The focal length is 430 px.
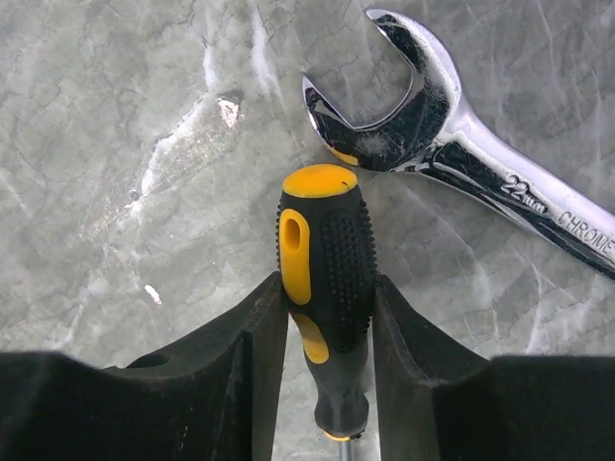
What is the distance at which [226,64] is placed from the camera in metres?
0.127

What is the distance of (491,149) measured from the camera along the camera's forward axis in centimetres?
12.3

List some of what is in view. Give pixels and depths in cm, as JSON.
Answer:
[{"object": "chrome wrench", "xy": [512, 189], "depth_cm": 12.7}, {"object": "black-and-yellow screwdriver", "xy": [330, 239], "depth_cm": 12.0}]

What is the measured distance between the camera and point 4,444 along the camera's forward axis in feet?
0.110

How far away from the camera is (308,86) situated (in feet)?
0.412

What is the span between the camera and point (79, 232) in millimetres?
155

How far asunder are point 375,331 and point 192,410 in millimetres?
69

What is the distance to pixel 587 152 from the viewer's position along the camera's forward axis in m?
0.126

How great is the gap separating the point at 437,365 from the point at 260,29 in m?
0.101

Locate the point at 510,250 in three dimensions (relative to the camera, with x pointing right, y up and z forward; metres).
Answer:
(0.070, -0.007, 0.142)

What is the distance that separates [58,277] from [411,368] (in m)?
0.143

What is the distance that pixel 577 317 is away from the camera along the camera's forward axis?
15.0 cm

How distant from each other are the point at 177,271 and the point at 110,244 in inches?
0.96

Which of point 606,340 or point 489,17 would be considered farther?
point 606,340

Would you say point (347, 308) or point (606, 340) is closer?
point (347, 308)

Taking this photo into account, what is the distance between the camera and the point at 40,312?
0.170 m

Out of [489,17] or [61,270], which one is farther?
[61,270]

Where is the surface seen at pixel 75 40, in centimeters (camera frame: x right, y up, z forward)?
(-6.6, 5.5, 12.9)
